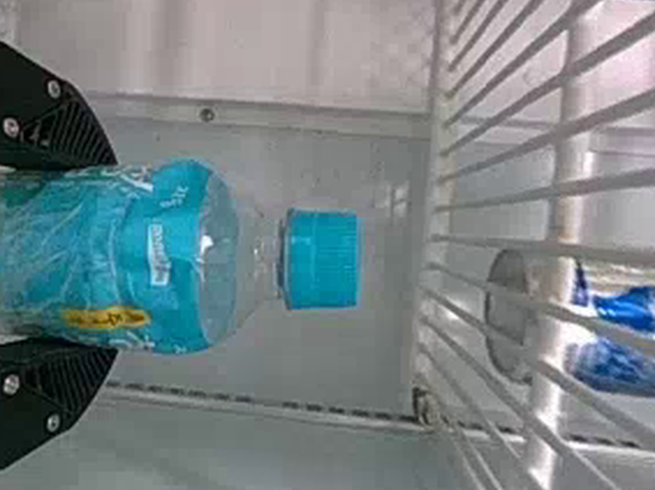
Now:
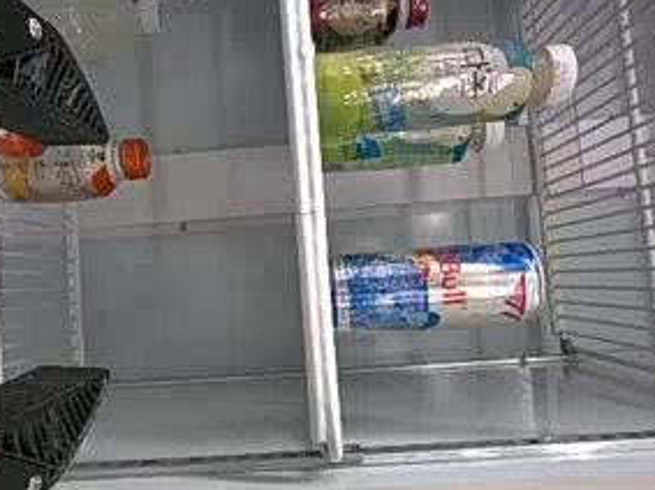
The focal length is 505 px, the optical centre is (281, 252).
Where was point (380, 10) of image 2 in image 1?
out of view
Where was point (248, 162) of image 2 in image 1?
[349, 4]
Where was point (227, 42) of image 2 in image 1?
out of view
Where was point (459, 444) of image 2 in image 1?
out of view
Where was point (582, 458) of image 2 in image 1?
out of view
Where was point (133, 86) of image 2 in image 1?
out of view
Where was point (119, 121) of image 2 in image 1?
out of view
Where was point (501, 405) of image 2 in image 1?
out of view
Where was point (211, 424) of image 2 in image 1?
out of view
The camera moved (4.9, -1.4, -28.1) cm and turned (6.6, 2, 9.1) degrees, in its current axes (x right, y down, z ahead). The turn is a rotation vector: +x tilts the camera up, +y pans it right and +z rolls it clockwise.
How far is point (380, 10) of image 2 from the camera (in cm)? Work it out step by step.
Match in image 1: out of view, so can't triangulate
Depth by eye ≈ 47.8 cm
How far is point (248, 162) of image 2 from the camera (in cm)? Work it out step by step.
Match in image 1: (349, 4)
Lens distortion: small
Corrected for the turn = (349, 4) rotated by (-6.6, -2, -9.1) degrees = (295, 67)
Shift in y = 67 - 162 = -95 px
Pixels from centre = 67 - 252 = -185 px
Depth = (focal length · move down - pixels from centre · move ahead) / shift = (505 · (-1.4) - (-185) · (-28.1)) / (-95) = (-707 - 5198.5) / (-95) = -5905.5 / (-95) = 62.2 cm
